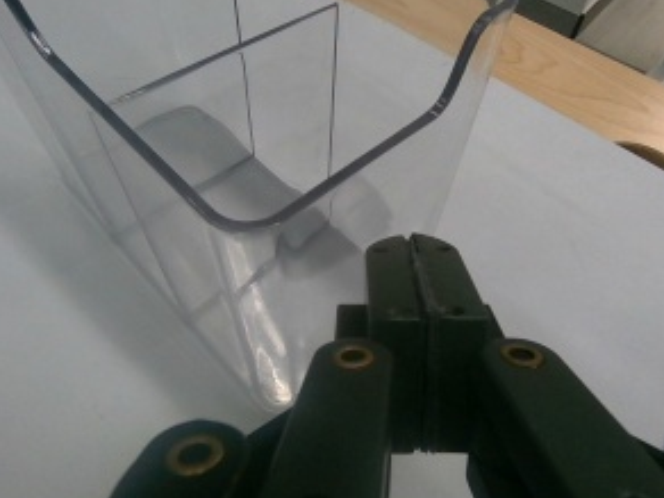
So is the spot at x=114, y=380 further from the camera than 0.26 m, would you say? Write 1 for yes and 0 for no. 0
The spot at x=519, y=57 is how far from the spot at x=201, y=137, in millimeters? Approximately 191 mm.
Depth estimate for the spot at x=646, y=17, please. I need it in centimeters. Approximately 149.3 cm.
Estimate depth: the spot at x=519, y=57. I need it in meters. Approximately 0.280 m.
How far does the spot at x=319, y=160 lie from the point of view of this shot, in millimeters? Approximately 201 mm.
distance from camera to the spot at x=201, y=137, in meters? Approximately 0.202 m.
